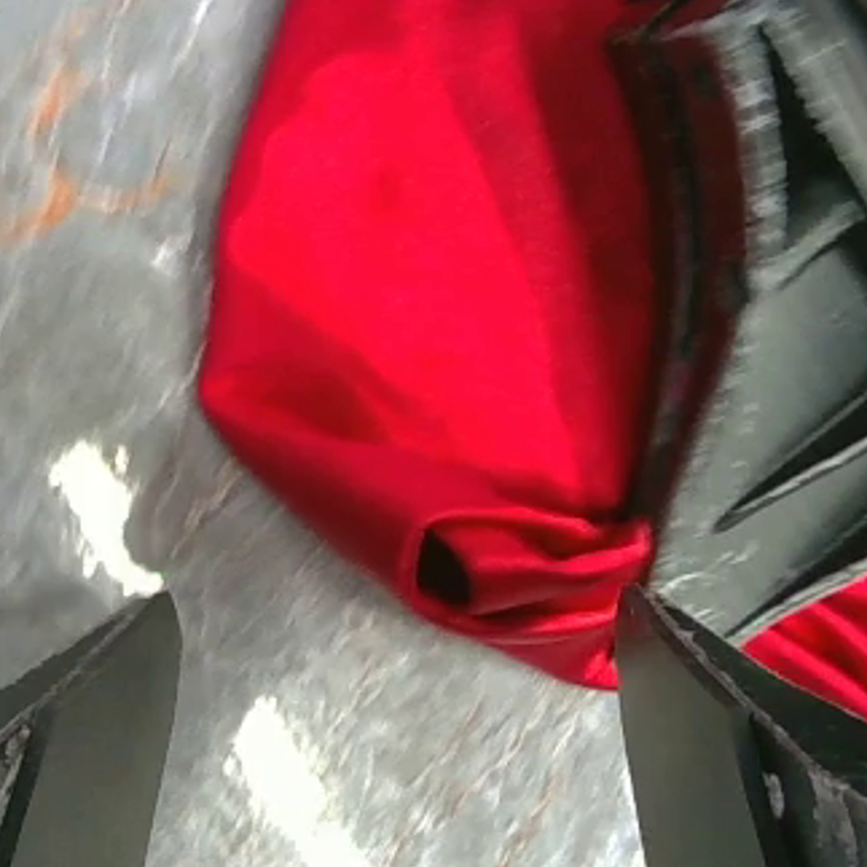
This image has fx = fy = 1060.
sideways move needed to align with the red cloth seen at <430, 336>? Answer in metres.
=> right 0.006 m
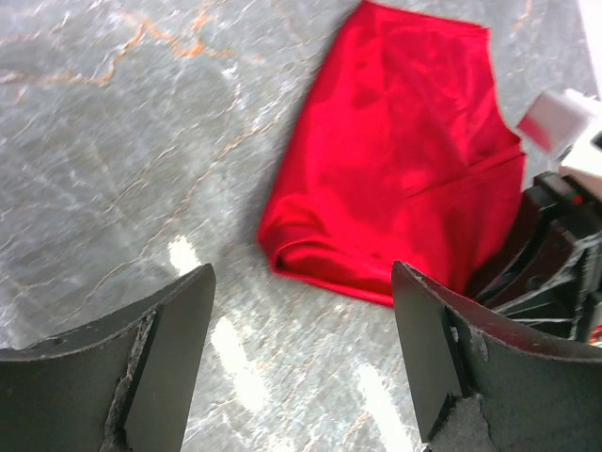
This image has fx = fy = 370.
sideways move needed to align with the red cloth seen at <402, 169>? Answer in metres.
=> right 0.072 m
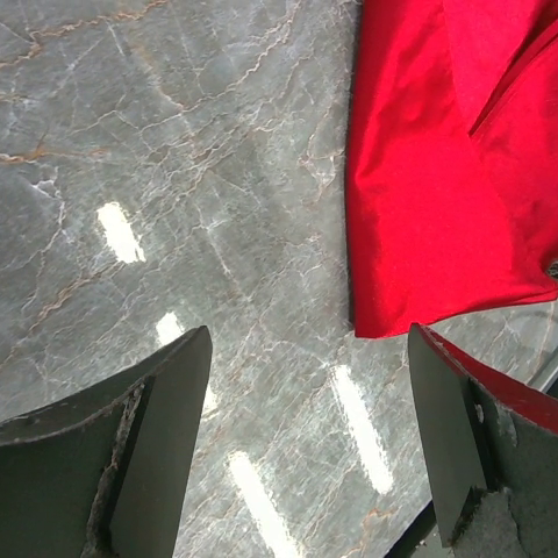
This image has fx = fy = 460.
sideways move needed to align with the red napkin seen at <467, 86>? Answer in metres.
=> right 0.098 m
